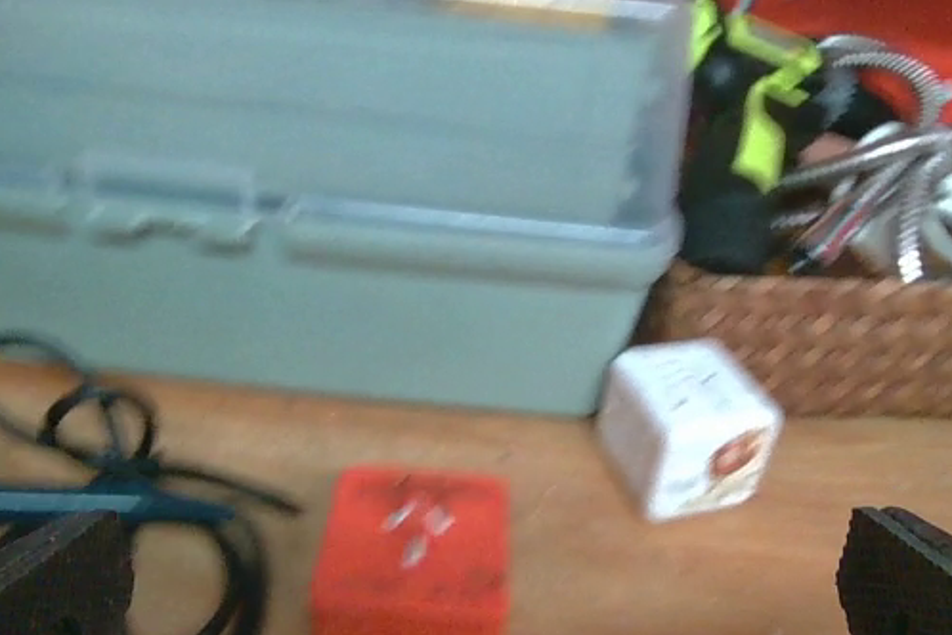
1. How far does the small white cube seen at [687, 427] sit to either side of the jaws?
Right by 8.3 centimeters
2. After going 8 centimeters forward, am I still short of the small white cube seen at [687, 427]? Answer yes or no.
Yes
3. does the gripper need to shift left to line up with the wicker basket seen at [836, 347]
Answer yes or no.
No
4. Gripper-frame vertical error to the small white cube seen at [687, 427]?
Down by 11.4 centimeters
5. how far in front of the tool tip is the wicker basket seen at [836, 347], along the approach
About 25.0 centimeters
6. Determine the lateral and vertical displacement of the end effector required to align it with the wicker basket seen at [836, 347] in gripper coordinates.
Right by 17.5 centimeters, down by 11.6 centimeters
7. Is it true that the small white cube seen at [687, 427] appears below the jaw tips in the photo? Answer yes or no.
No
